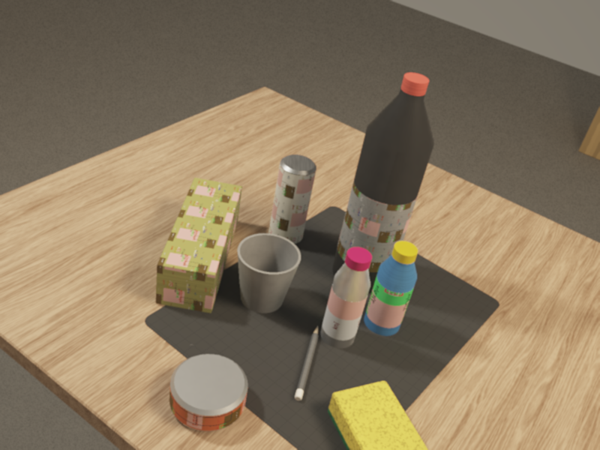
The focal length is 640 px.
[request] Please tell me how long the cup is.
[reply] Roughly 0.104 m.
[request] For the bottle located at (392, 290), is its width over 0.083 m?
[reply] Nope.
[request] What gripper opening do I need for the cup?
[reply] Roughly 0.070 m.
[request] What's the as-the-crow-flies distance from the pencil located at (307, 366) to the cup located at (267, 259)?
[reply] Roughly 0.167 m.
[request] I'd like the distance from the camera to the cup.
[reply] Roughly 0.877 m.
